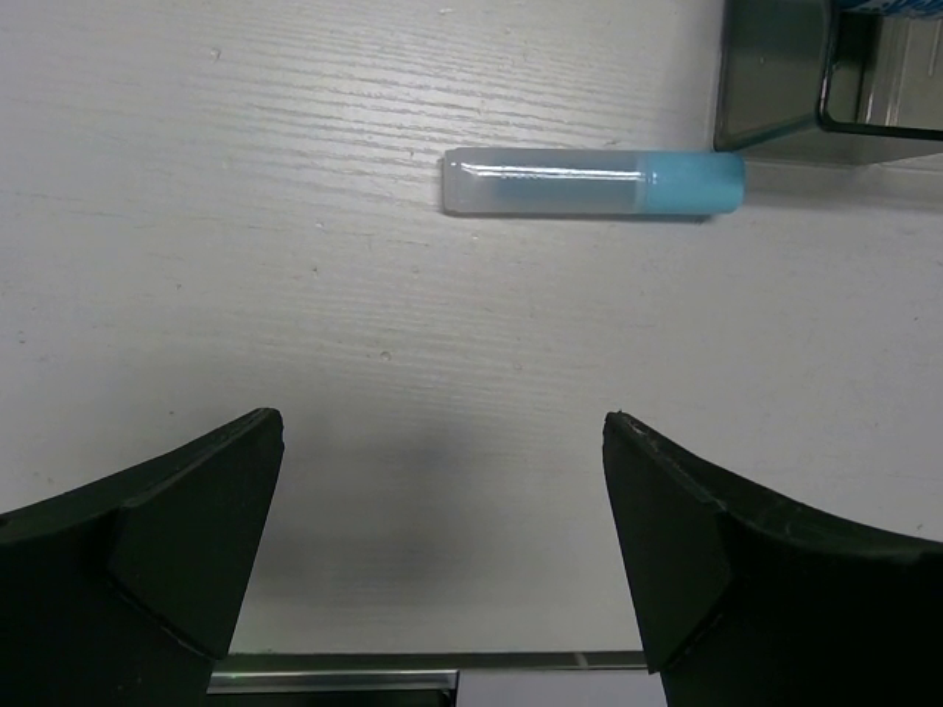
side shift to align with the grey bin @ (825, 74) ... right by 4.6 inches
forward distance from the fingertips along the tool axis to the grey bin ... 3.8 inches
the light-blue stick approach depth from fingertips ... 4.2 inches
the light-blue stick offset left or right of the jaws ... right by 2.2 inches
